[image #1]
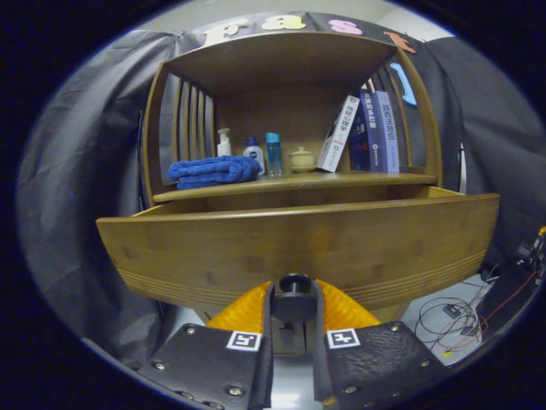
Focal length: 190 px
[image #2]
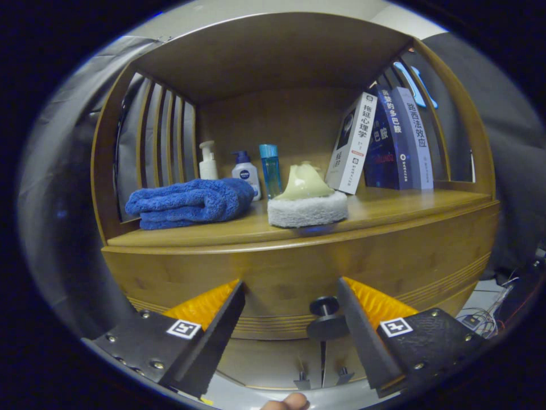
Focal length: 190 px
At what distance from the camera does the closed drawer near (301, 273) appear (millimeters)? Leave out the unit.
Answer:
135
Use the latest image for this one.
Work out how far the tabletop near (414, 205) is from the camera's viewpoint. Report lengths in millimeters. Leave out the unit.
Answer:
149
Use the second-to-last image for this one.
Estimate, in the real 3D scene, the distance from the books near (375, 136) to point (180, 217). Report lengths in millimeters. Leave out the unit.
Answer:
455
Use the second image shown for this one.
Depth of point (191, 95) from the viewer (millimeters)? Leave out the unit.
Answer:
400
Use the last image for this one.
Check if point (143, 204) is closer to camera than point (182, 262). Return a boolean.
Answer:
False
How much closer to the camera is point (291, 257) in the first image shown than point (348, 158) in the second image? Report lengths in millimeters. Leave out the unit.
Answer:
160
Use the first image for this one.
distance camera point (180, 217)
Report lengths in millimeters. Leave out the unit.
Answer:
153
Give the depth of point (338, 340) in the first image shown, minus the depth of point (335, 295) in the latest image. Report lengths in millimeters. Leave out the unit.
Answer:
-80
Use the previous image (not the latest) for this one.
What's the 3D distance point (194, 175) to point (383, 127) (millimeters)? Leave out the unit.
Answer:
440
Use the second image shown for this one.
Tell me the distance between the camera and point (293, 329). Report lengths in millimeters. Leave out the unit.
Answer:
138
